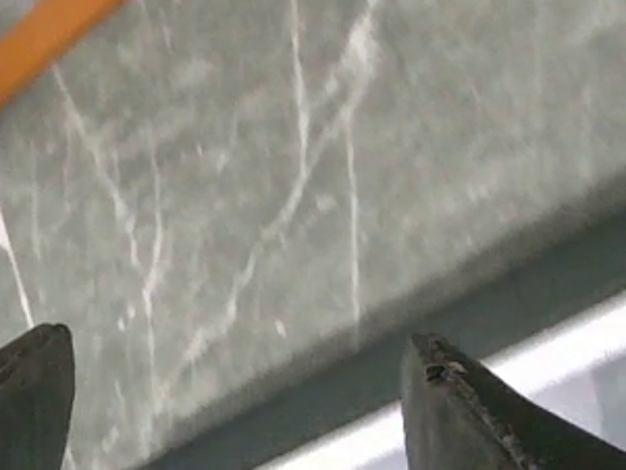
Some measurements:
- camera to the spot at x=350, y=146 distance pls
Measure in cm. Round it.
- 30 cm.
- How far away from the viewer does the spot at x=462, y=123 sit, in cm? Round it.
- 28 cm.
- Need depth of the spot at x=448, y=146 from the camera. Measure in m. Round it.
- 0.28 m.
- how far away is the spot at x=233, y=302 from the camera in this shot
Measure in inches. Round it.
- 14 in.
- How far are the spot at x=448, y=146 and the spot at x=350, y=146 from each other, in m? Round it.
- 0.04 m.
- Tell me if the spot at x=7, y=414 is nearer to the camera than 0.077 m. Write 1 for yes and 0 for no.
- 0
